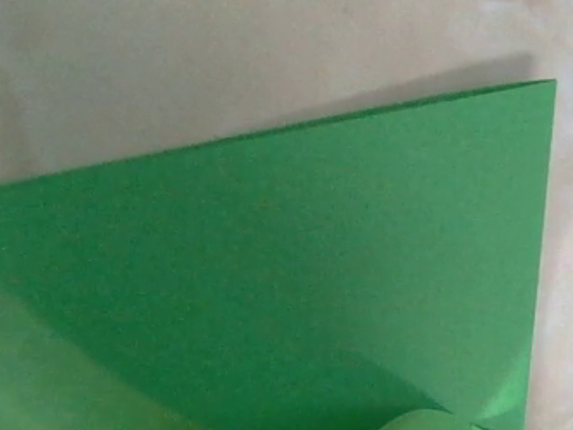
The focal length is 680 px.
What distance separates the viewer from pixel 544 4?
88 mm

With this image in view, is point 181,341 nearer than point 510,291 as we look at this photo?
Yes

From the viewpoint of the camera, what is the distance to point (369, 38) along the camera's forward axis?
0.072 m

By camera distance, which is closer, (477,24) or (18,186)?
(18,186)

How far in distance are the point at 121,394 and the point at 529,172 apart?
6.1 cm

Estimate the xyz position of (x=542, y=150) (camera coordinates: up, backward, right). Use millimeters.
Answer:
(9, -93, 36)

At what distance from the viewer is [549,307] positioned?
0.106m

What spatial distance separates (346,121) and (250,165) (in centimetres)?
1.2

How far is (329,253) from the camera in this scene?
0.074m

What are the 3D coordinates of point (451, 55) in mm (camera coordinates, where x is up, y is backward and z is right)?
(19, -80, 19)

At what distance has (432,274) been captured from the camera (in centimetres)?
8.5

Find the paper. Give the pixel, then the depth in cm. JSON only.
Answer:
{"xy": [236, 303], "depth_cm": 6.8}

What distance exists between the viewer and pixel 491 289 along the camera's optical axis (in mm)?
94

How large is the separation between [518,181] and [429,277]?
2.0 cm

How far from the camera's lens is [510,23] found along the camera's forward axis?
85mm

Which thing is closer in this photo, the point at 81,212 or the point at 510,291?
the point at 81,212

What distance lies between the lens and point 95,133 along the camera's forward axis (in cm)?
5.7
